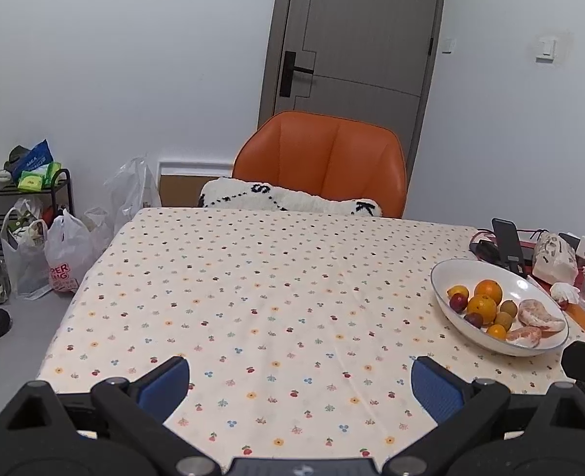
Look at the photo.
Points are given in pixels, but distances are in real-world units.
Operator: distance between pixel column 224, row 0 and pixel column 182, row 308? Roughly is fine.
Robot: About 168cm
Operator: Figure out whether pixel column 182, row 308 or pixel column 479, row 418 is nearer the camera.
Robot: Pixel column 479, row 418
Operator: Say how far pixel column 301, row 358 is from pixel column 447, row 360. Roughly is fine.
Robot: About 16cm
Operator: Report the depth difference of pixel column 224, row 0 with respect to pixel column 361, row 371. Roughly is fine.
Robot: About 116cm
